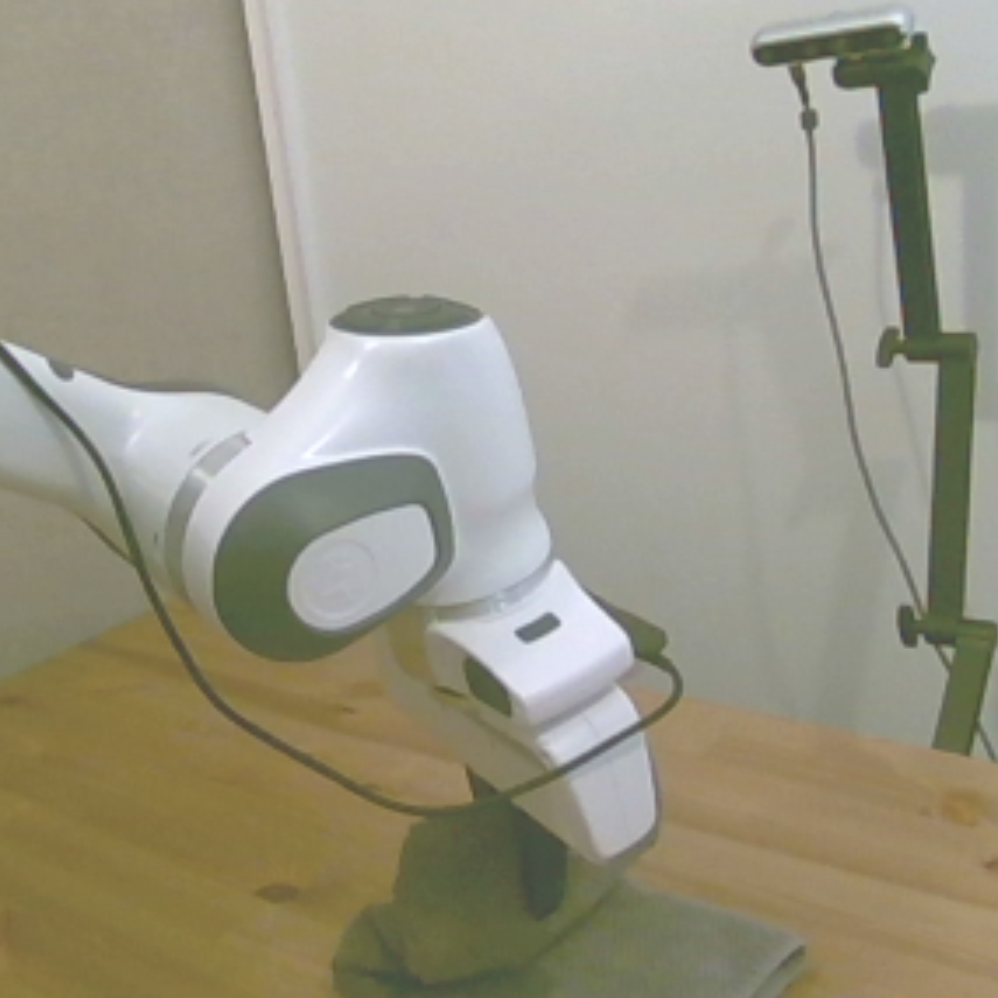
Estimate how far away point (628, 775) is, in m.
0.61
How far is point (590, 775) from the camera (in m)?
0.60
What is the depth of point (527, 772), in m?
0.65
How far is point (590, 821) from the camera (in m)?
0.61
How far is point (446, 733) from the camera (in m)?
0.73
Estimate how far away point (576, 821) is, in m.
0.63
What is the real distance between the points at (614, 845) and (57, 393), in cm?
31.9
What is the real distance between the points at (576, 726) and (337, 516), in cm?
15.0
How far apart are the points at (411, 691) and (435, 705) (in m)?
0.03
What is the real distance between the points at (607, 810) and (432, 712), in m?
0.14
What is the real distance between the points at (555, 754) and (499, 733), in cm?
6.6
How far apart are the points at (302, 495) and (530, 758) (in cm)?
18.5
